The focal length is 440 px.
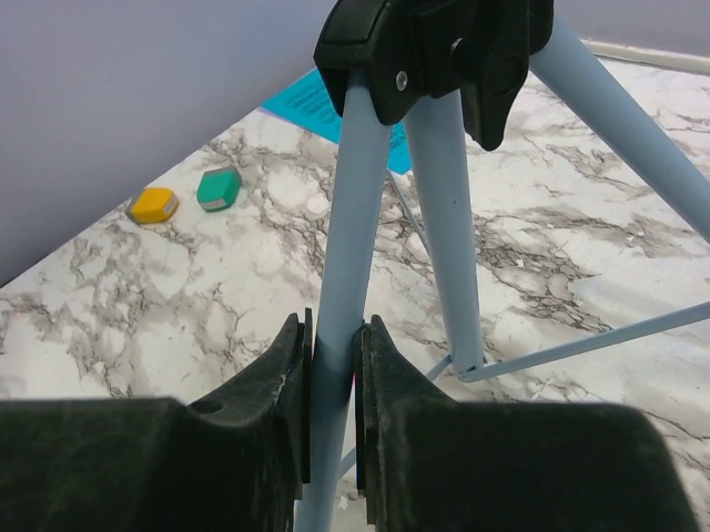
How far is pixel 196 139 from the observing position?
0.642m

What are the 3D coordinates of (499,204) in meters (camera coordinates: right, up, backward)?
(0.129, 0.059, -0.397)

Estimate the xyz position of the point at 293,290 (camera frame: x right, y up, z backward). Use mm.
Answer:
(-59, -20, -396)

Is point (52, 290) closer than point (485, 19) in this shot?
No

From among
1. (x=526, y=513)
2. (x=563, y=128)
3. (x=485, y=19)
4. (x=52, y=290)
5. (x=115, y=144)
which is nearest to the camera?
(x=526, y=513)

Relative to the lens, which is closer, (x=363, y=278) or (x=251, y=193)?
(x=363, y=278)

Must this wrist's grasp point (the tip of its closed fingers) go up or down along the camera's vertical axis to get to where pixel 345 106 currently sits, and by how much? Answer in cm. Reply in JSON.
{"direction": "up", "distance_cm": 5.9}

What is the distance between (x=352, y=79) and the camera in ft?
0.329

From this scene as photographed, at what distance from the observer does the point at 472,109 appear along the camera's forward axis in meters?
0.118

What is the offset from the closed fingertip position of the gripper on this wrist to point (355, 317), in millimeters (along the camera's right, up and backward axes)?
(5, 6, 27)

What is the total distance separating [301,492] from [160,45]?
625 millimetres

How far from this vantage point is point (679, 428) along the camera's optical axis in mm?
252

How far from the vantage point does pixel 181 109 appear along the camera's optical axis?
2.002ft

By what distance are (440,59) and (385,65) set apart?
0.016 meters

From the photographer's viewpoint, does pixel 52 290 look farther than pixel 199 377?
Yes

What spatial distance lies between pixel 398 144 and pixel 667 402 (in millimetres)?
338

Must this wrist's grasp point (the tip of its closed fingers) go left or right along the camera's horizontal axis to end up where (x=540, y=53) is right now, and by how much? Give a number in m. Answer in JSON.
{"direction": "right", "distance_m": 0.058}

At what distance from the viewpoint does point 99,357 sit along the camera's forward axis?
1.330 ft

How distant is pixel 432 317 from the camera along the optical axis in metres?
0.341

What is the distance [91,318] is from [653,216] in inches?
20.83

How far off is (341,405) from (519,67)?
102 mm

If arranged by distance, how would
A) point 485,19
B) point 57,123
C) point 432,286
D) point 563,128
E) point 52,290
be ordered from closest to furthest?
point 485,19 < point 432,286 < point 563,128 < point 52,290 < point 57,123

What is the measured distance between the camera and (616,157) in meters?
0.397

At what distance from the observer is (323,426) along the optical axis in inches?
4.86

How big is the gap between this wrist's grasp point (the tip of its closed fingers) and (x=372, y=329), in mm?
26

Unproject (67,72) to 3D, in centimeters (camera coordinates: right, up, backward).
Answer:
(-34.4, 23.3, -50.7)

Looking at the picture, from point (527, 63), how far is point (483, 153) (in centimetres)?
35.4
